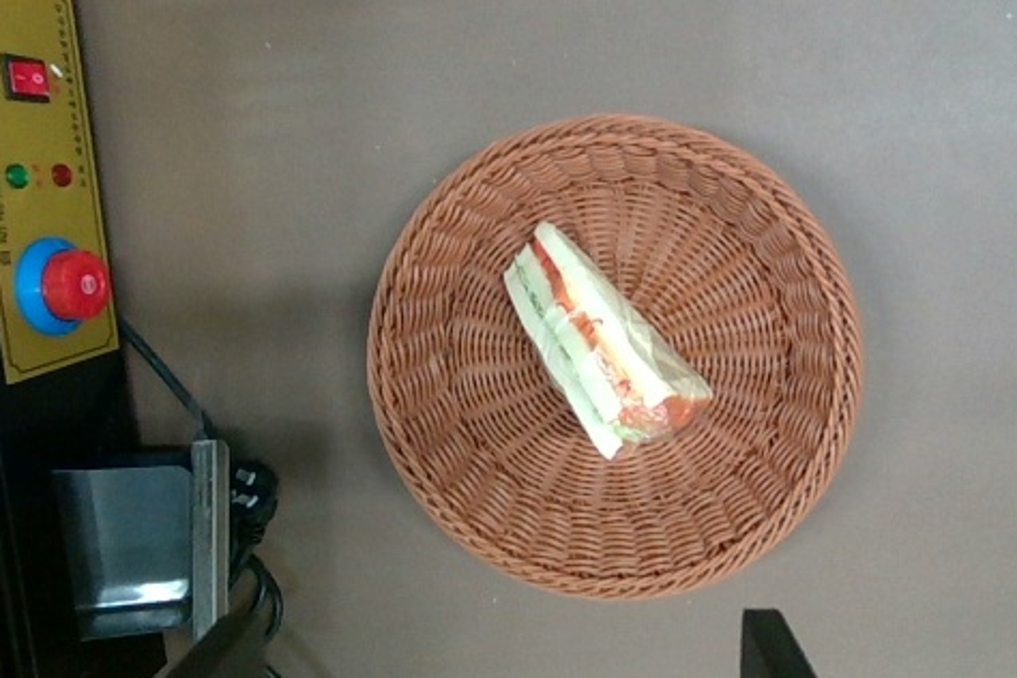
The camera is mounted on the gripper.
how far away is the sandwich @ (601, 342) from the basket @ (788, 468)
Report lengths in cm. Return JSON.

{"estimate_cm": 15.6}

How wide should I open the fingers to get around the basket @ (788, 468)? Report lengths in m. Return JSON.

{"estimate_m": 0.292}

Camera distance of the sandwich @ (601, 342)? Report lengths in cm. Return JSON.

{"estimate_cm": 44.2}

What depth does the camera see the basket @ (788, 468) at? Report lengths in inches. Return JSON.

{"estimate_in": 20.1}

